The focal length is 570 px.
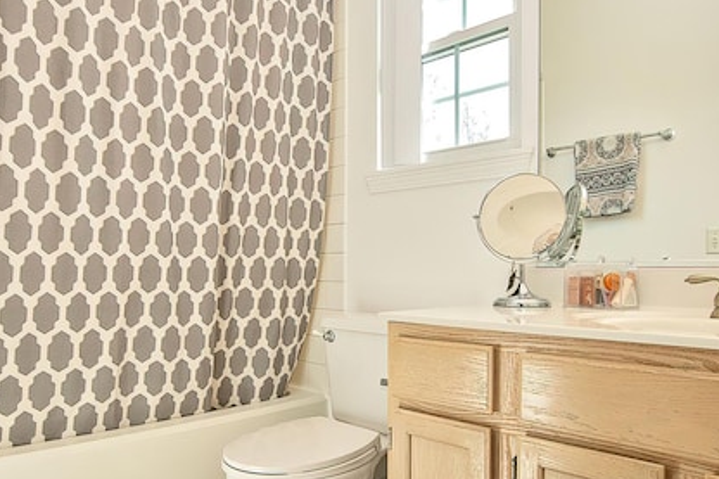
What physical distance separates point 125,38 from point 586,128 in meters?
1.46

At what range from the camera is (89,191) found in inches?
71.0

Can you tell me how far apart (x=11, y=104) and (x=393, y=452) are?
144cm

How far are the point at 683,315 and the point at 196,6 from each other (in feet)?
5.99

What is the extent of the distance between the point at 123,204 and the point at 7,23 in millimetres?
587

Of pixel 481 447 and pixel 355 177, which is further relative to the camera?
pixel 355 177

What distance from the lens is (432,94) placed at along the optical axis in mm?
2195

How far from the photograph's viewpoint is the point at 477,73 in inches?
80.2

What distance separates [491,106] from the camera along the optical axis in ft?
6.50

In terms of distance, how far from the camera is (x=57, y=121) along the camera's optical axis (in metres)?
1.76

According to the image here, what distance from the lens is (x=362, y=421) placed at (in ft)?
6.20

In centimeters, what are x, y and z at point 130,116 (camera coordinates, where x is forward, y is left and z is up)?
(190, 75, 40)

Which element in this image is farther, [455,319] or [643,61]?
[643,61]

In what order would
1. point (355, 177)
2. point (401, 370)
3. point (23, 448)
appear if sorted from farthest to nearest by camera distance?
point (355, 177) > point (23, 448) > point (401, 370)

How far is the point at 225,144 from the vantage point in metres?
2.15

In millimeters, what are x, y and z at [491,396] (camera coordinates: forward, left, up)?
(1198, -282, -336)

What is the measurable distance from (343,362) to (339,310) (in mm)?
456

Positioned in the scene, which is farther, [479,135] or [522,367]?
[479,135]

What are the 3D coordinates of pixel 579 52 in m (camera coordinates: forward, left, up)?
(1.69, -0.64, 0.54)

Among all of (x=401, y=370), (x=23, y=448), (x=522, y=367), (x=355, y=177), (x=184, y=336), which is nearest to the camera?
(x=522, y=367)

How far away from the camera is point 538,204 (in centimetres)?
163

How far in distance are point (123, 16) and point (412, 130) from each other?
107cm

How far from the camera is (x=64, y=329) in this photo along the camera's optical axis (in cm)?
174
